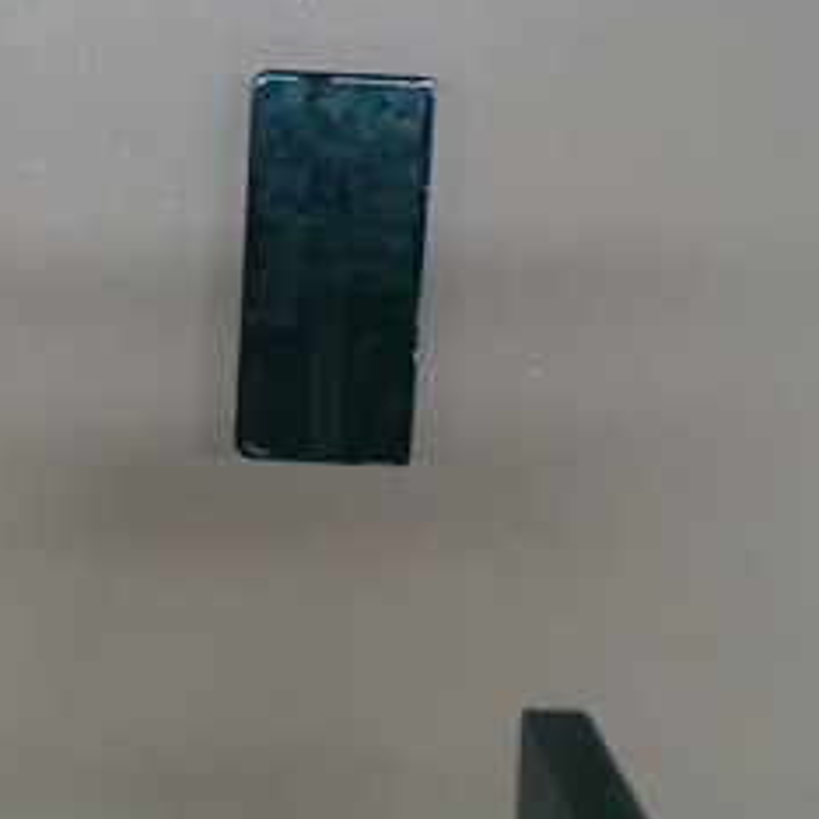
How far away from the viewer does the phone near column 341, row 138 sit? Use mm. Roughly 531 millimeters from the viewpoint.
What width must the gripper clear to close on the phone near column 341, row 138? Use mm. I'd estimate 69 millimeters.
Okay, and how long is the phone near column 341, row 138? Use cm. Looks like 15.5 centimeters.
